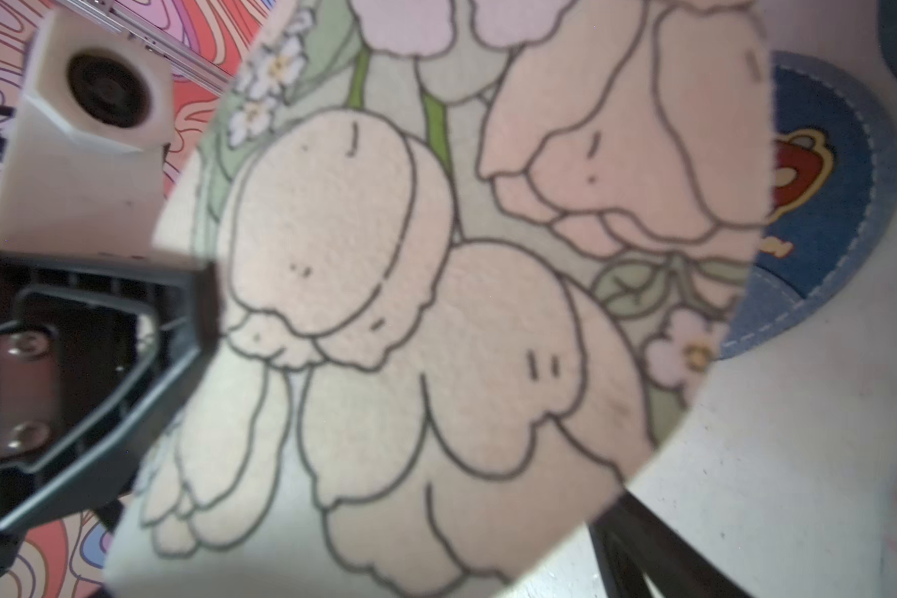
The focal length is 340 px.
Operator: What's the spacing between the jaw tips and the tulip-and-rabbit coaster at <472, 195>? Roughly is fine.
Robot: 8 centimetres
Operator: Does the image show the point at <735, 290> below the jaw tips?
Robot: no
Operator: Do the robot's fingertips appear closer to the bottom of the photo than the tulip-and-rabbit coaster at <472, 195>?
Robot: yes
